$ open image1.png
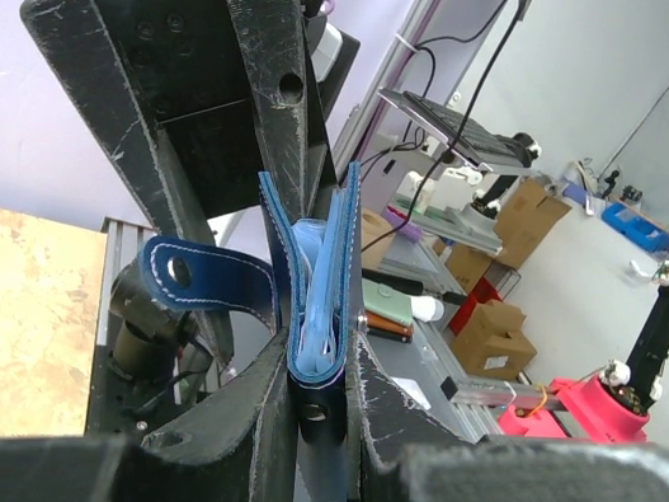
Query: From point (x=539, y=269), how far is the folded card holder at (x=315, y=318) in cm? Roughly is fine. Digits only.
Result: 299
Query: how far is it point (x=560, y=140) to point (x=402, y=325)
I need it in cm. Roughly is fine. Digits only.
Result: 232
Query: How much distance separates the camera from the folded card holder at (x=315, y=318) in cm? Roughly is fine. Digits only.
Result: 11
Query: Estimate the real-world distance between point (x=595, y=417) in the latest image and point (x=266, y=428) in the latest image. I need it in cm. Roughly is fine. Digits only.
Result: 90
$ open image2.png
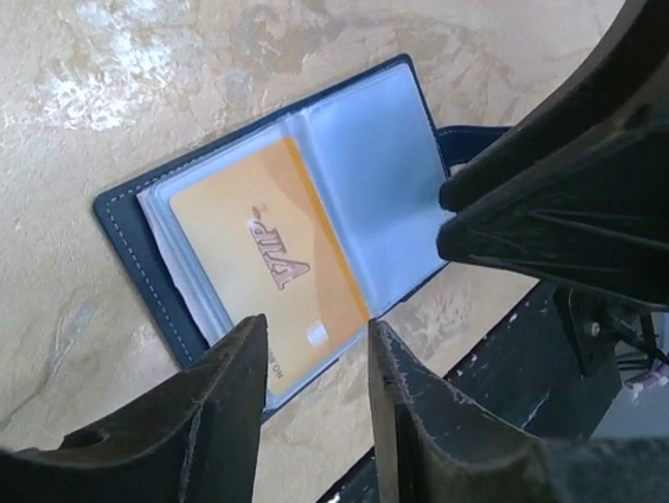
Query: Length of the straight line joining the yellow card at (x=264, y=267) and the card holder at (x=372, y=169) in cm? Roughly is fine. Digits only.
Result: 7
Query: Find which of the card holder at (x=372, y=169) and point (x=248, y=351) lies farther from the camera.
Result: card holder at (x=372, y=169)
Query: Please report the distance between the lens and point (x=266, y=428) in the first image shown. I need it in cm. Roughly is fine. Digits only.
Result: 9
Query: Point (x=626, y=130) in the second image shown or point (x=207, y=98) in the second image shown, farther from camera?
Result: point (x=207, y=98) in the second image shown
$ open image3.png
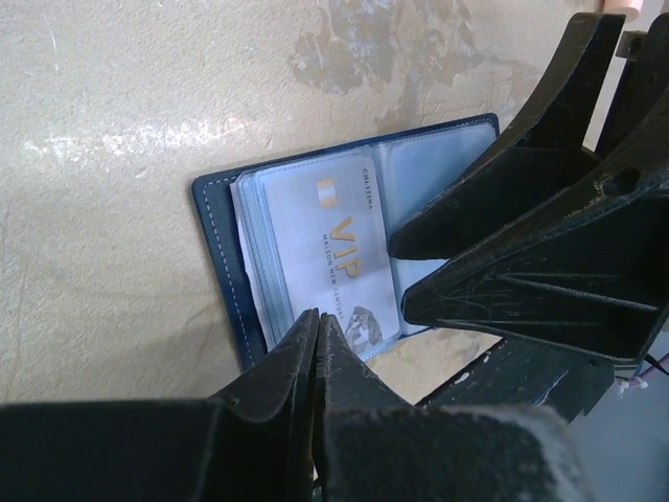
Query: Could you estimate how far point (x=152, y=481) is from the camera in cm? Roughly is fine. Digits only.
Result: 3
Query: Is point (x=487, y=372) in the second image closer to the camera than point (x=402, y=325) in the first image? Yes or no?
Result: Yes
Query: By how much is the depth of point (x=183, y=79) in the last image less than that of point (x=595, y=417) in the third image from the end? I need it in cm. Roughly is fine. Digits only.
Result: 68
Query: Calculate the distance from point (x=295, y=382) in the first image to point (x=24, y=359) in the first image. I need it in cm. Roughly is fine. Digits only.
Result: 49
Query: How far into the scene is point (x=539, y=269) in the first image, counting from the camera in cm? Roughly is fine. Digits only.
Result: 285
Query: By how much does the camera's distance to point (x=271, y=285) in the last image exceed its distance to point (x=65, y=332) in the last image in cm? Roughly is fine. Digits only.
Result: 3
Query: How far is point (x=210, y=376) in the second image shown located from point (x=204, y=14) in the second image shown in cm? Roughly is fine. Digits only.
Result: 15
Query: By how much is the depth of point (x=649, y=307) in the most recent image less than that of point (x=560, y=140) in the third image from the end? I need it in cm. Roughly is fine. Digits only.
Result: 258
